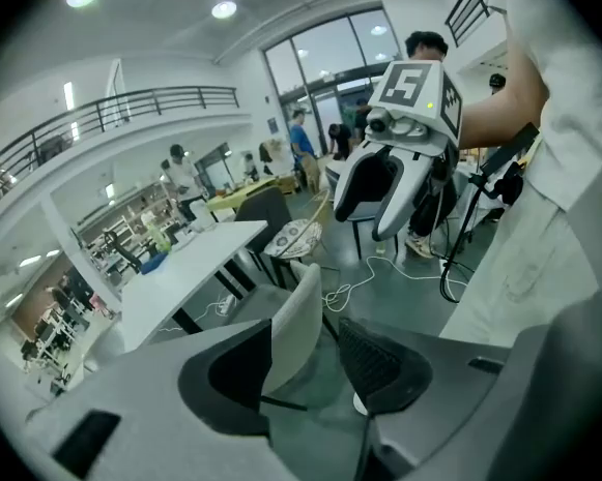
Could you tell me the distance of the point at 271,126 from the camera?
166.19 inches

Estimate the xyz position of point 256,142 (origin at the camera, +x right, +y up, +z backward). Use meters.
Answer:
(-1.495, 3.297, -4.667)

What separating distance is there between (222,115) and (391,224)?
5176 mm

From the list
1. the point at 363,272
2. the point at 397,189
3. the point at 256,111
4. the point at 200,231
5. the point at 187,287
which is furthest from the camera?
the point at 256,111

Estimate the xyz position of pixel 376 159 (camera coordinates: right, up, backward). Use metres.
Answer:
(0.093, 0.100, -0.170)

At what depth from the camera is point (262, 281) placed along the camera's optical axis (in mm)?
1550

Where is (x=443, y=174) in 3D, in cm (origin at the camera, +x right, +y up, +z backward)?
(15.7, 7.4, -12.9)

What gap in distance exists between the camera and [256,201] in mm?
968

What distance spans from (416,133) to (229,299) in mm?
1669

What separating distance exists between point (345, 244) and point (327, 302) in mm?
719

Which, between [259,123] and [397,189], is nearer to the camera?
[397,189]

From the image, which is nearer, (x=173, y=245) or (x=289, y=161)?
(x=173, y=245)

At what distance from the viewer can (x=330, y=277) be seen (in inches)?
52.63

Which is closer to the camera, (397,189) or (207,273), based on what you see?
(397,189)

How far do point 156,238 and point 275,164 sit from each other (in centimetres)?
485.6

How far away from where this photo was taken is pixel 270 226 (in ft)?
3.658

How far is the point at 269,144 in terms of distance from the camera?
4476 mm

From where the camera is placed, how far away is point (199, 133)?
322.9 cm

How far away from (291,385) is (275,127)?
18.424 feet

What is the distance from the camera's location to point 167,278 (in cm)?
53.2

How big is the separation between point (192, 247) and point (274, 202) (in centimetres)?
60.1

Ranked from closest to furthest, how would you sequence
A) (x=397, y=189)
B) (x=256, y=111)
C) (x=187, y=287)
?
(x=397, y=189) → (x=187, y=287) → (x=256, y=111)

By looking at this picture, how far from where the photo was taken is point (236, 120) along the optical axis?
3.857 meters
